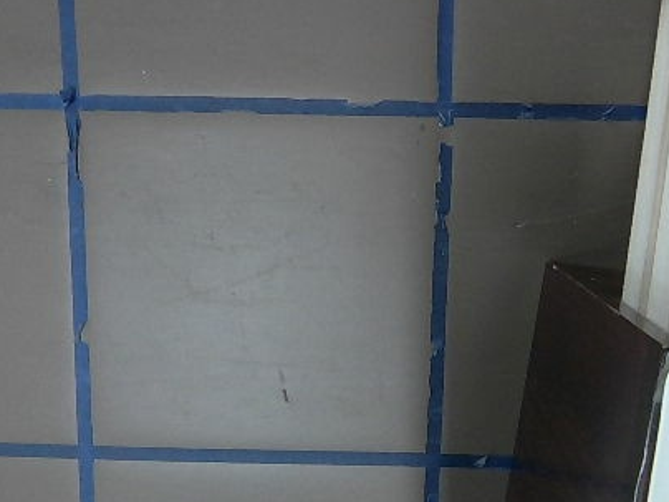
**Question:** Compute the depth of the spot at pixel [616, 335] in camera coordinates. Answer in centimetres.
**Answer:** 35.5

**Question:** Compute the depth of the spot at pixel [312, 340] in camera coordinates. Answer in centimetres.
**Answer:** 51.8

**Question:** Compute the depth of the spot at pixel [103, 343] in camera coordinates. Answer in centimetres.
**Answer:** 52.7

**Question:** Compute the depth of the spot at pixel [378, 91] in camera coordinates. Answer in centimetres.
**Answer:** 48.9

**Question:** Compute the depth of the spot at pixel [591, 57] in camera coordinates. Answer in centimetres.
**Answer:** 47.7

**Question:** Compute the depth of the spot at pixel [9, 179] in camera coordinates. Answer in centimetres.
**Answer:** 51.2

